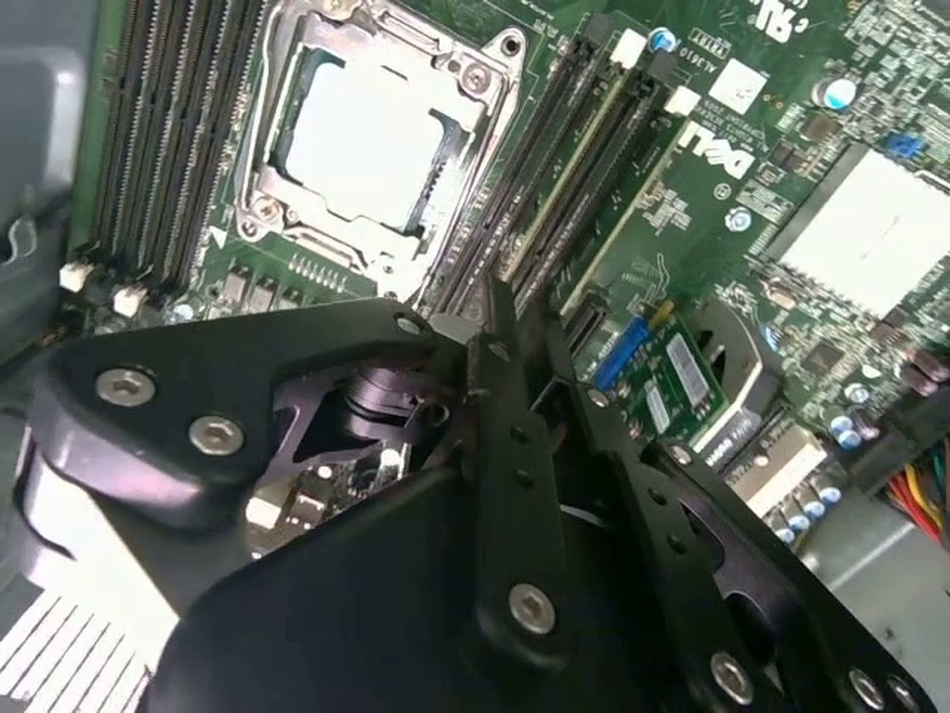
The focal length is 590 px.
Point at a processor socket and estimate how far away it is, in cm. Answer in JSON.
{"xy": [380, 115], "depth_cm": 18.3}
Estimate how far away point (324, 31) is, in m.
0.17
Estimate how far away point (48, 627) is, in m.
0.19
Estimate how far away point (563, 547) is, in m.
0.07
